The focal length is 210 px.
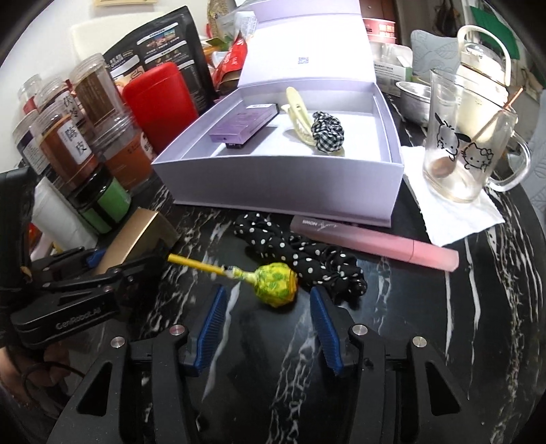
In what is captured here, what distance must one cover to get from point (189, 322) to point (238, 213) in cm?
12.4

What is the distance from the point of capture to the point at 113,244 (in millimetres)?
155

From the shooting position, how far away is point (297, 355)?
0.109m

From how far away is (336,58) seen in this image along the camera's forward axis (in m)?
0.226

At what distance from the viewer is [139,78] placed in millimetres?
197

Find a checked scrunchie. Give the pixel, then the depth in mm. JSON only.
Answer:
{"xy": [328, 132], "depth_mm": 176}

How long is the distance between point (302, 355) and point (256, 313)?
0.041 meters

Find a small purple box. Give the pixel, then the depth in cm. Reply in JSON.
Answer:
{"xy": [239, 128], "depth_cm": 21.7}

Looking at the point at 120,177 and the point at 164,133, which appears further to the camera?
the point at 164,133

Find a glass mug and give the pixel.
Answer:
(468, 147)

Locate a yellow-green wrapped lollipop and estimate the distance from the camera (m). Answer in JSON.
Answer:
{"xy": [276, 287], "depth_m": 0.115}

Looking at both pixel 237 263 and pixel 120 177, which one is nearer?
pixel 237 263

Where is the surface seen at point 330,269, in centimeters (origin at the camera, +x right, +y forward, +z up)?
(3.5, 11.4, -2.1)

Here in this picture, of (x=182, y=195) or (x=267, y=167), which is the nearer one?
(x=267, y=167)

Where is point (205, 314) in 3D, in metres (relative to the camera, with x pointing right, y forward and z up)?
(-0.028, 0.084, -0.036)

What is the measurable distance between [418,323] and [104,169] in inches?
13.70

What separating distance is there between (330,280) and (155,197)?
0.238 metres

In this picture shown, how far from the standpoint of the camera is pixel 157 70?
200mm

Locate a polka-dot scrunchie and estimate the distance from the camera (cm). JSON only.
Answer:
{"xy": [300, 253], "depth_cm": 12.6}

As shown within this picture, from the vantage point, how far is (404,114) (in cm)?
23.1

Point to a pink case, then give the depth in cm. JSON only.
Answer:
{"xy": [375, 244], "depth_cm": 12.7}

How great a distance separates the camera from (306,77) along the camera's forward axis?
24.4 centimetres

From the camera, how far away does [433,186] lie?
148mm
